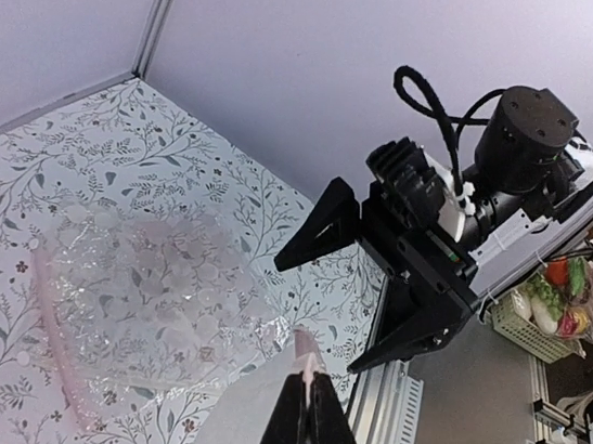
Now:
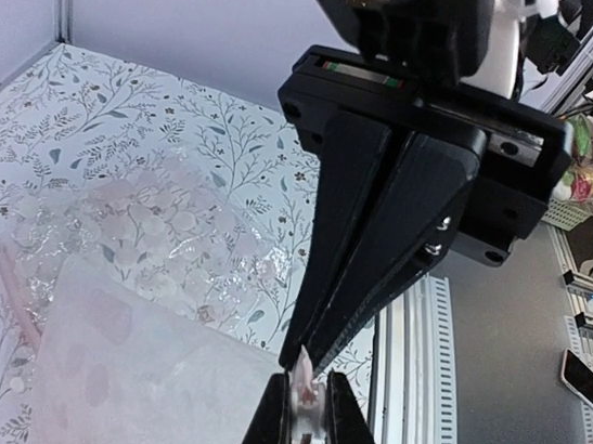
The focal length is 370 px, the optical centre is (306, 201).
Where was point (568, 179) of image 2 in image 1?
[556, 315]
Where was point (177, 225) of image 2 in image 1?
[201, 273]
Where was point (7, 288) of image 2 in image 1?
[38, 275]
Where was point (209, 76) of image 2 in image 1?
[258, 150]
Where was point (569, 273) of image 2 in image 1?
[540, 402]
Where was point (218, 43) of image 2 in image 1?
[274, 124]
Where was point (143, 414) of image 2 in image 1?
[128, 419]
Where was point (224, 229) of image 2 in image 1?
[241, 288]
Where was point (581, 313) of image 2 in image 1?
[543, 440]
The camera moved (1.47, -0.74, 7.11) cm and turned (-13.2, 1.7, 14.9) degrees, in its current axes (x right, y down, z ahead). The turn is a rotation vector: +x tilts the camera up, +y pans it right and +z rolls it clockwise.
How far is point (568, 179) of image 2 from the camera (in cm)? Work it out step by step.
Match in image 1: (556, 315)
Lens distortion: too large to triangulate
Depth by eye: about 69.4 cm
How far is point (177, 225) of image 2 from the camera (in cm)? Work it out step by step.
Match in image 1: (201, 273)
Lens distortion: too large to triangulate
Depth by eye: about 45.6 cm
